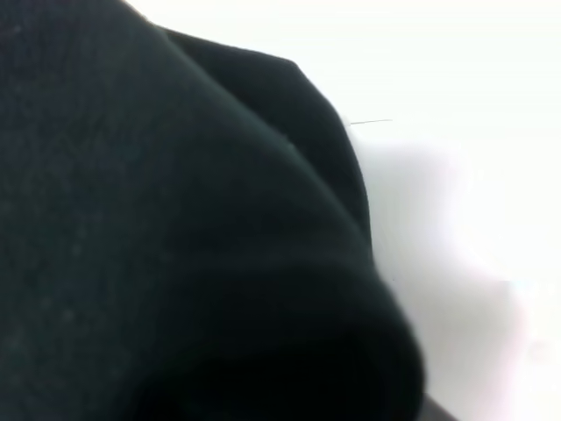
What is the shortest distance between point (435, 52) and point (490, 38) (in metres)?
0.035

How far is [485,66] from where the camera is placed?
0.897ft

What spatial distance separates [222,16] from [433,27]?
10.8 centimetres

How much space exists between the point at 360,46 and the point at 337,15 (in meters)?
0.018

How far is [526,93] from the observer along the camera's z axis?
0.275 meters

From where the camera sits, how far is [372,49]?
25.9cm

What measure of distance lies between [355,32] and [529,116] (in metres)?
0.098

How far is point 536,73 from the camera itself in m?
0.280

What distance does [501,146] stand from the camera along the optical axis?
26.3 cm

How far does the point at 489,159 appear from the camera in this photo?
10.23 inches

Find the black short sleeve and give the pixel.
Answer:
(159, 228)

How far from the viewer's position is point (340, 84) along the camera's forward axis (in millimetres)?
250

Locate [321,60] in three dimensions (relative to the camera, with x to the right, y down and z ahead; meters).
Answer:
(0.020, -0.069, 0.250)

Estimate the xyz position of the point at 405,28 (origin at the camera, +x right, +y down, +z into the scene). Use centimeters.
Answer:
(6.3, -8.9, 26.8)

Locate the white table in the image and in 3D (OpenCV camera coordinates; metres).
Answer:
(456, 61), at (0.089, -0.073, 0.270)

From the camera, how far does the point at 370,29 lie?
0.859 ft
